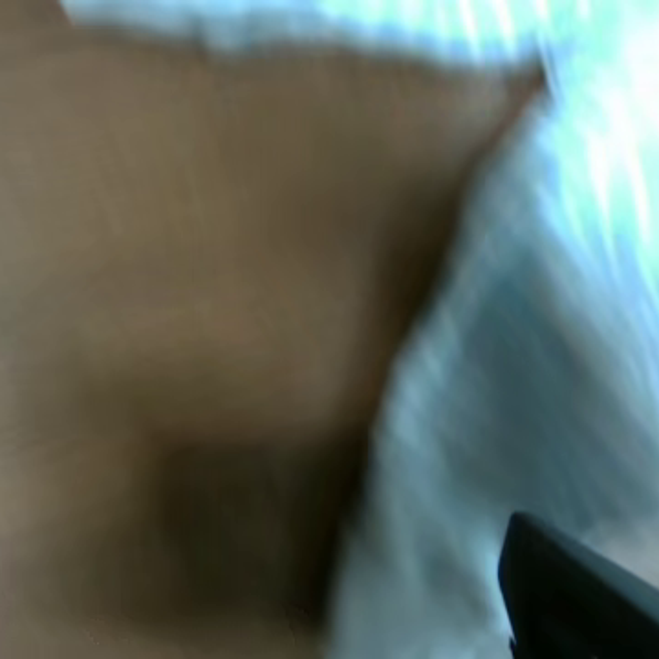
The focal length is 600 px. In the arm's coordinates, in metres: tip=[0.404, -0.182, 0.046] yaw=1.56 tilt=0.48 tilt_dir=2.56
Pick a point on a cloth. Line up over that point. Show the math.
Cloth: at (643, 259)
Going straight down, the gripper lands at: (185, 451)
Offset right in the image: about 0.147 m
Offset up in the image: about 0.054 m
Image right, in the arm's axes = (cos(yaw), sin(yaw)) = (cos(1.56), sin(1.56)) = (0.011, 1.000)
Image up, in the arm's axes = (-sin(yaw), cos(yaw)) = (-1.000, 0.011)
Move = offset right * image right + offset up * image up = 0.147 * (0.011, 1.000) + 0.054 * (-1.000, 0.011) = (-0.052, 0.148) m
New position = tip + move = (0.404, -0.182) + (-0.052, 0.148) = (0.352, -0.034) m
Length of the move = sqrt((-0.052)^2 + 0.148^2) = 0.157 m
Lined up to begin with (within 0.02 m)? 0.157 >= 0.02, so no
